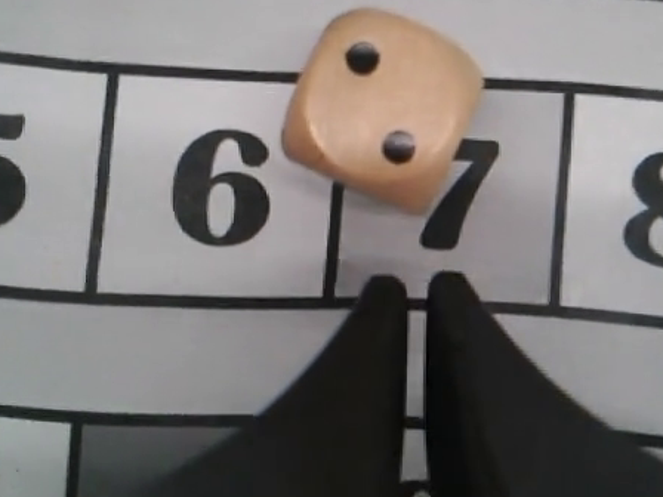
the die located at column 386, row 95 width (real): 2.9 centimetres.
viewer distance to the die located at column 386, row 95: 11.9 centimetres.
